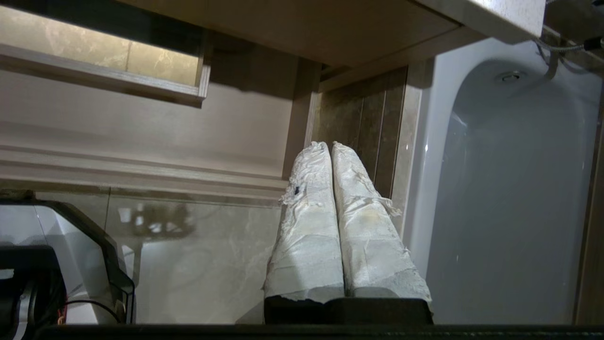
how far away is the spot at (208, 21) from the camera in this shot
Approximately 50.4 cm.
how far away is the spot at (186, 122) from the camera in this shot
Approximately 73.3 cm.
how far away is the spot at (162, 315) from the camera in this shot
Approximately 96.4 cm.
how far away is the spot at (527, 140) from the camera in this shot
Approximately 87.0 cm.
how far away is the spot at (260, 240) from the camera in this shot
Approximately 110.2 cm.
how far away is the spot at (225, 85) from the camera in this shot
Approximately 76.8 cm.
